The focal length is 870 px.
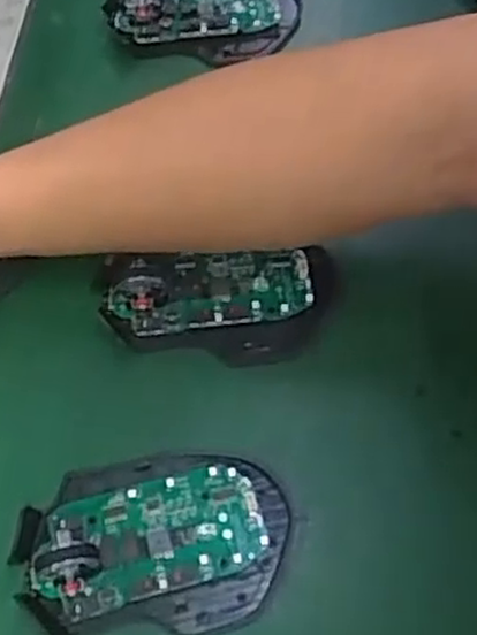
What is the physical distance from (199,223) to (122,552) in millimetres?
144

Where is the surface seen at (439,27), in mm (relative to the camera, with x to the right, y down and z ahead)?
(78, -114, 338)

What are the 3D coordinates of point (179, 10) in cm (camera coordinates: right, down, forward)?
(-3.6, -18.6, 50.8)

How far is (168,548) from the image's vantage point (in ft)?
1.24

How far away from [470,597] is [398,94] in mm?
292

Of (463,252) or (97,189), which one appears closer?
(97,189)

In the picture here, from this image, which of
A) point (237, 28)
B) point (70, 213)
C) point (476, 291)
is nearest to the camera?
point (70, 213)

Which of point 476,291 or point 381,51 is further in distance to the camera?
point 476,291

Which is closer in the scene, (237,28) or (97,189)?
(97,189)

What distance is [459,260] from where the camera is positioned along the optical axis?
0.44 m

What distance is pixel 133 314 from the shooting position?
1.381 ft

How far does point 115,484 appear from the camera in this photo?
1.293 ft

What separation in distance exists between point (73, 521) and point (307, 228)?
0.16m

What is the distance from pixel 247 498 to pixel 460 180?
16.3 centimetres

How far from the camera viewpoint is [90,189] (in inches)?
14.60

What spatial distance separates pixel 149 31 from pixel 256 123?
0.617 feet

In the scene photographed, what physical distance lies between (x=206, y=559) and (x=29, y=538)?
3.01 inches

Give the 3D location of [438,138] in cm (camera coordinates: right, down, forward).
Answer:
(7.7, -7.0, 33.9)

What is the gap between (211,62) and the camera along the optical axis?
513 mm

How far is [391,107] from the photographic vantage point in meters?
0.34

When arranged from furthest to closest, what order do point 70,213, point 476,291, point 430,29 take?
point 476,291
point 70,213
point 430,29

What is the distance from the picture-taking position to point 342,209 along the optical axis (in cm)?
36.0

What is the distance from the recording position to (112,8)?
0.51 m
